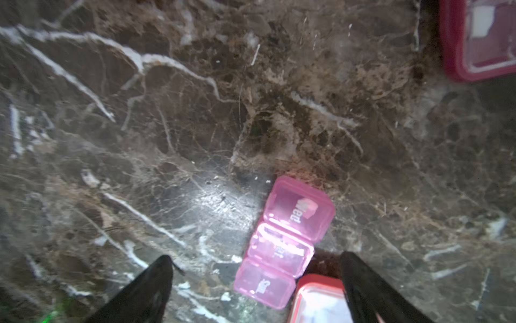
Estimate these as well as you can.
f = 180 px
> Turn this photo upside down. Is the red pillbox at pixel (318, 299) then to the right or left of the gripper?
left
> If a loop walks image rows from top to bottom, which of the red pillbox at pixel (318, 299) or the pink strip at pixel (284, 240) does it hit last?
the red pillbox
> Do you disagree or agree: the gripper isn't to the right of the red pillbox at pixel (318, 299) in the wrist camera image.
agree
